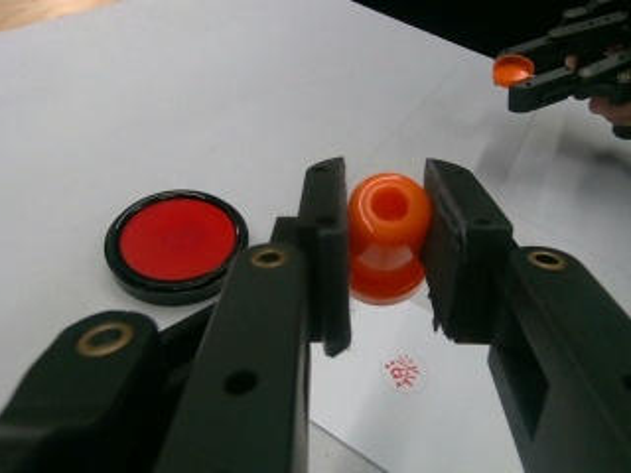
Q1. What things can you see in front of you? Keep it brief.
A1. Red ink pad, orange stamp, orange cap, white paper, dark grippers

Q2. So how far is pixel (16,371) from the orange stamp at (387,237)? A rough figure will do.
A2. 17 cm.

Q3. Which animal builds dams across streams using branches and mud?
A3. The beaver

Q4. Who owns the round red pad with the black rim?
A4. I can't tell from the photo who owns it.

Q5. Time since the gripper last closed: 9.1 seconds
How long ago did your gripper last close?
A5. My gripper last closed 9.1 seconds ago.

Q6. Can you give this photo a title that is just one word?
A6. Stamping

